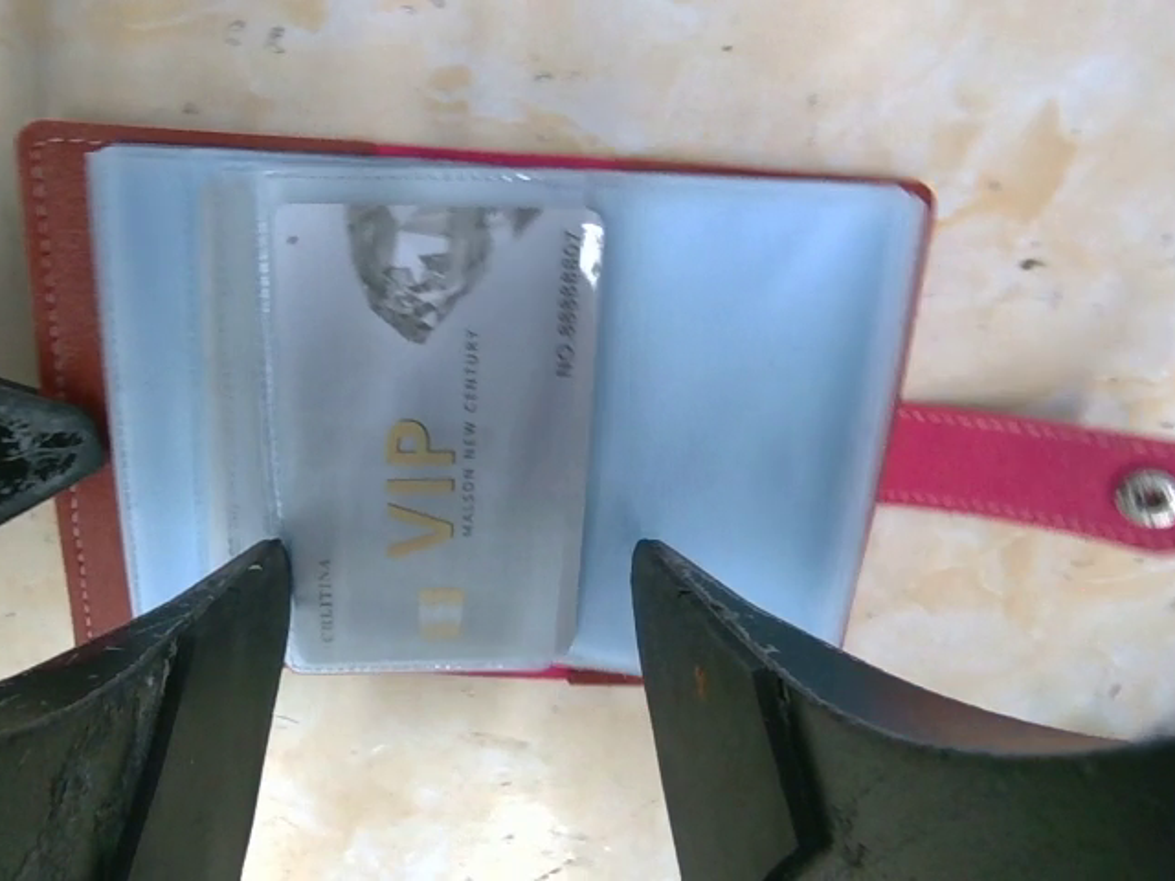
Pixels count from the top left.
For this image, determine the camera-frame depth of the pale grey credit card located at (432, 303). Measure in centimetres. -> From where the picture was taken, the pale grey credit card located at (432, 303) is about 13.3 centimetres away.
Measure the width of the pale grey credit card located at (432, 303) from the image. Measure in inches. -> The pale grey credit card located at (432, 303) is roughly 2.2 inches across.
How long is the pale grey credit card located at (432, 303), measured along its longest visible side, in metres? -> The actual length of the pale grey credit card located at (432, 303) is close to 0.086 metres.
